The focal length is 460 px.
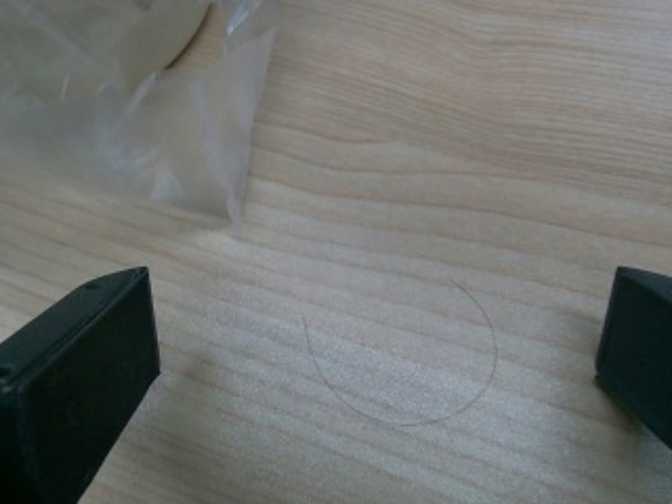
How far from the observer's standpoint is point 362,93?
0.444 feet

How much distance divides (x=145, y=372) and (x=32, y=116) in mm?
70

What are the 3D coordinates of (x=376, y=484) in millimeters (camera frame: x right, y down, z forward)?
(8, 46, 91)

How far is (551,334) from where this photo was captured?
101mm

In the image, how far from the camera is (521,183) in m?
0.12

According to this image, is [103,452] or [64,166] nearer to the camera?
[103,452]

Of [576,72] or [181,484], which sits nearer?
[181,484]

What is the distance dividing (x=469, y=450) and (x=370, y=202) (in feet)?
0.20

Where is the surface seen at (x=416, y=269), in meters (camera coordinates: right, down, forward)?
(0.019, 0.004, 0.110)

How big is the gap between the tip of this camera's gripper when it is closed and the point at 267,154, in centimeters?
4.6

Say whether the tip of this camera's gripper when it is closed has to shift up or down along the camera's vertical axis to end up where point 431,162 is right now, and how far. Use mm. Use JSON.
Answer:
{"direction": "up", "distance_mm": 30}

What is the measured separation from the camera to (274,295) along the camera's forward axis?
110 mm

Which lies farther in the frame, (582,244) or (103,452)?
(582,244)

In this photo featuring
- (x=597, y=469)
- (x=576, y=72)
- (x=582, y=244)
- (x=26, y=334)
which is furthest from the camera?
(x=576, y=72)

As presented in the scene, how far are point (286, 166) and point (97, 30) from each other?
6.0 centimetres

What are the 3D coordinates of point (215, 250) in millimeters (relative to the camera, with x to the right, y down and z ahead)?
(-31, 0, 116)

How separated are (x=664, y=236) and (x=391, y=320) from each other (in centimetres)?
6.9

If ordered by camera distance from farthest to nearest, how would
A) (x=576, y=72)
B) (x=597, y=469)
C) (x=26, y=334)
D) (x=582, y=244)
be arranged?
1. (x=576, y=72)
2. (x=582, y=244)
3. (x=597, y=469)
4. (x=26, y=334)

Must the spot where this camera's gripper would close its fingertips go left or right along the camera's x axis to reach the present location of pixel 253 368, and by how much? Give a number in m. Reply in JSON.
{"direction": "left", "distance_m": 0.027}

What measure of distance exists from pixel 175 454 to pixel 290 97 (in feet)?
0.33

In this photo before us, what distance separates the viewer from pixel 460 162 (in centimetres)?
12.2

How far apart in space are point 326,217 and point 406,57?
0.200ft

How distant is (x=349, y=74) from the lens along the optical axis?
0.14 metres

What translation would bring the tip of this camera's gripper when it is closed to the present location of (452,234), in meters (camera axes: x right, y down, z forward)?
(0.020, -0.011, 0.001)

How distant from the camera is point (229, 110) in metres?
0.11

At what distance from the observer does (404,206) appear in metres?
0.12

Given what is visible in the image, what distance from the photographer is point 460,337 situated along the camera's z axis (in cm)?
10.2
